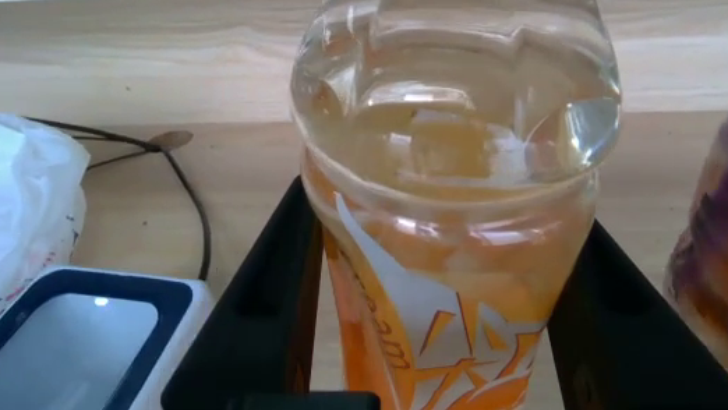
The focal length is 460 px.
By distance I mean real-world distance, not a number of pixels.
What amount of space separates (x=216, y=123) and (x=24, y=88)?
0.711 feet

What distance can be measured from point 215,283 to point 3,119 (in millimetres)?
226

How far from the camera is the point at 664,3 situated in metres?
0.356

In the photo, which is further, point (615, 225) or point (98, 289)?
point (615, 225)

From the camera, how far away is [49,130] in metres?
0.363

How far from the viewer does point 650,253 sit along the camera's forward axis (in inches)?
11.14

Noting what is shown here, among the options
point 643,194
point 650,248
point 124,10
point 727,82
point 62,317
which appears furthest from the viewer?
point 124,10

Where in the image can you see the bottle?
(451, 223)

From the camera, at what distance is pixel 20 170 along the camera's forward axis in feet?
1.144

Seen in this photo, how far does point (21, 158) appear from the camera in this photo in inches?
14.04

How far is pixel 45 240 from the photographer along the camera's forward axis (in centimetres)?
30.6

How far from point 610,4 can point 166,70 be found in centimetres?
43.1

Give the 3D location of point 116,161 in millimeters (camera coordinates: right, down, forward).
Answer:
(-250, -45, 477)

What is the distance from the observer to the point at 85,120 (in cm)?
54.1

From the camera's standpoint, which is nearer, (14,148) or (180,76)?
(14,148)

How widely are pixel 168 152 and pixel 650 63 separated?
469mm

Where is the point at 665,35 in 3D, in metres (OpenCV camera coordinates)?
(0.260, -0.146, 0.371)

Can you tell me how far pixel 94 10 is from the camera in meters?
0.459
